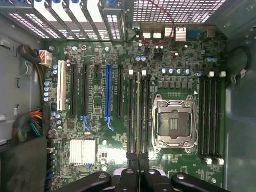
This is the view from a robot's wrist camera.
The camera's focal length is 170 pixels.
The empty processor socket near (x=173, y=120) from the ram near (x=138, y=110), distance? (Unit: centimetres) 6.5 cm.
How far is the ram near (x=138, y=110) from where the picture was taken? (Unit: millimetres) 286 mm.
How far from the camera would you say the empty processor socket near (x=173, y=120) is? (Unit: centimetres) 28.8 cm.
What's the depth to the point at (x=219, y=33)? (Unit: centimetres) 29.1 cm.
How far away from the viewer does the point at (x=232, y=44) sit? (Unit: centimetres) 27.4 cm.
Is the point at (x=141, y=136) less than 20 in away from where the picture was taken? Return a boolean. True
